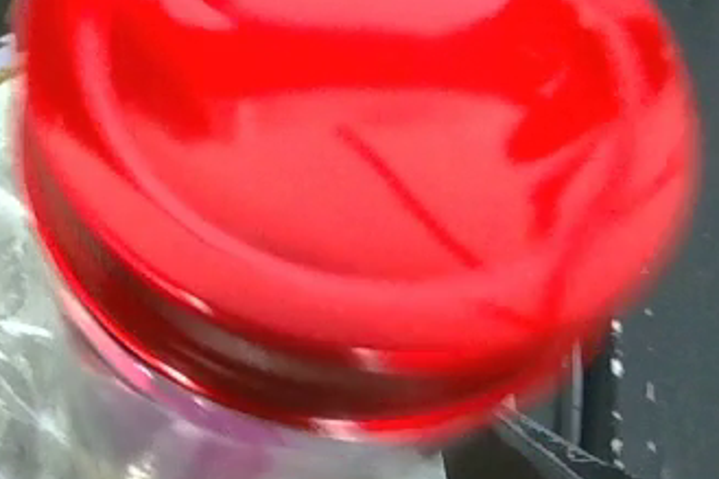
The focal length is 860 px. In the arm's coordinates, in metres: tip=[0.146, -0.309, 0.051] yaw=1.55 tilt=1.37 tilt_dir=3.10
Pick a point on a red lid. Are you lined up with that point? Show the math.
Red lid: pixel (357, 112)
Where the gripper would land if lowered vertically: (201, 404)
Error right in the image ≈ 0.009 m
Error up in the image ≈ -0.004 m
Image right, in the arm's axes = (cos(yaw), sin(yaw)) = (cos(1.55), sin(1.55)) = (0.021, 1.000)
Image up, in the arm's axes = (-sin(yaw), cos(yaw)) = (-1.000, 0.021)
Move = error right × image right + error up × image up = 0.009 × (0.021, 1.000) + (-0.004) × (-1.000, 0.021) = (0.004, 0.009) m
New position = tip + move = (0.146, -0.309) + (0.004, 0.009) = (0.150, -0.300) m
Distance to move = √(0.004² + 0.009²) = 0.010 m
Lined up (within 0.02 m)? 0.010 < 0.02, so yes
